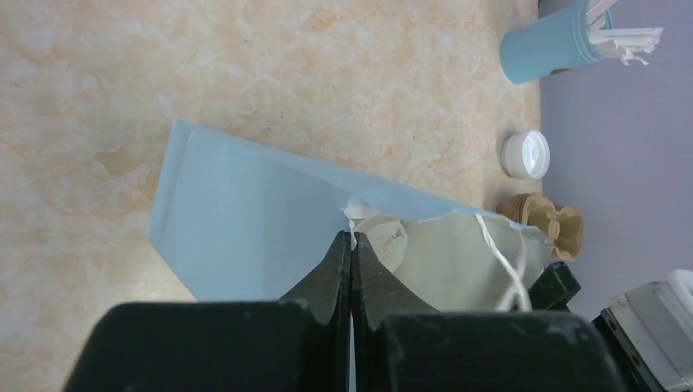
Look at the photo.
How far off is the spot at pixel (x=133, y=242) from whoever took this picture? ~0.363 metres
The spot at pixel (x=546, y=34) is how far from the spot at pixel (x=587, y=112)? ~0.235 metres
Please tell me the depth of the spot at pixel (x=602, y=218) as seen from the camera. ~0.734 metres
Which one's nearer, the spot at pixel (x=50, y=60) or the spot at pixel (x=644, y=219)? The spot at pixel (x=50, y=60)
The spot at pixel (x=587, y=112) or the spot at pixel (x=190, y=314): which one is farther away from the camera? The spot at pixel (x=587, y=112)
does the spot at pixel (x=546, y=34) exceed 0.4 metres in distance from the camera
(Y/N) Y
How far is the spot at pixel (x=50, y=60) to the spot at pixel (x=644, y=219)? ~0.934 metres
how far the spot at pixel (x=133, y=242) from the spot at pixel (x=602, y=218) ~0.839 metres
